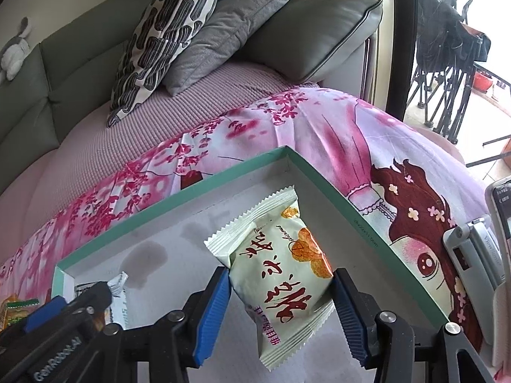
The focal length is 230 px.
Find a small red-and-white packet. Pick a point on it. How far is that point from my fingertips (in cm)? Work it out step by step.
Where the fingertips would meet: at (279, 274), depth ≈ 12.9 cm
Small red-and-white packet: at (281, 274), depth ≈ 10.6 cm
Forward = object depth - fingertip depth = 10.6 - 12.9 = -2.3 cm
Right of the fingertips ≈ 0.0 cm
Down from the fingertips ≈ -0.7 cm
Total distance = √(forward² + right² + down²) = √((-2.3)² + 0.0² + (-0.7)²) = 2.4 cm
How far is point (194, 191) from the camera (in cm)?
20.1
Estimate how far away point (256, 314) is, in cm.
10.1
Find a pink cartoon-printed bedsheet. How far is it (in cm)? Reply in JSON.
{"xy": [404, 184], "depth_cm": 20.2}
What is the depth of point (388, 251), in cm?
13.9
